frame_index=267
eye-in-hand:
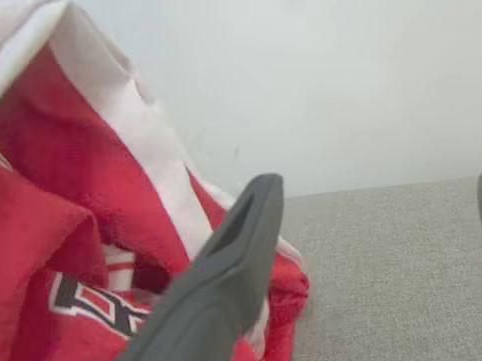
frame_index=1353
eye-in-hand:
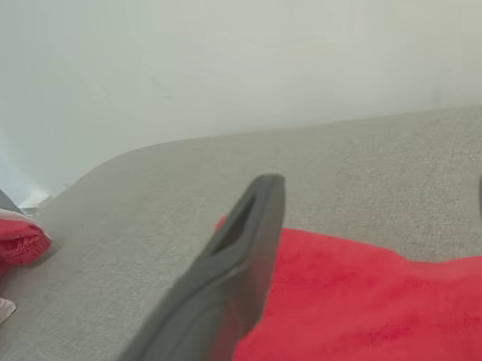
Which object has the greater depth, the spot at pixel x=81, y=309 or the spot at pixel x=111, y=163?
The spot at pixel x=111, y=163
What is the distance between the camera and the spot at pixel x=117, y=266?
46.6 centimetres
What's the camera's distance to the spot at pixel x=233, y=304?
8.6 centimetres
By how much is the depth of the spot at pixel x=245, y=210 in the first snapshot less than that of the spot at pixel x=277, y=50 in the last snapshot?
58.7 centimetres
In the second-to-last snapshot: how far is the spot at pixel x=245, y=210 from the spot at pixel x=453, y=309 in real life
22.5 centimetres
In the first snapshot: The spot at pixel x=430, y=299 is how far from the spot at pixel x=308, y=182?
35.4 centimetres
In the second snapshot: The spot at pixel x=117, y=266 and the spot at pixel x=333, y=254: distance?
24.9 centimetres
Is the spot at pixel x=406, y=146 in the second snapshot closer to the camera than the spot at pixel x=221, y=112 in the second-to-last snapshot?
Yes
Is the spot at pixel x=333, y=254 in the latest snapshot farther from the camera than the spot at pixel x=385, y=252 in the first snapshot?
No
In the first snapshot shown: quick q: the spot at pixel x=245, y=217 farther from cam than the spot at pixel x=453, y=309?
No
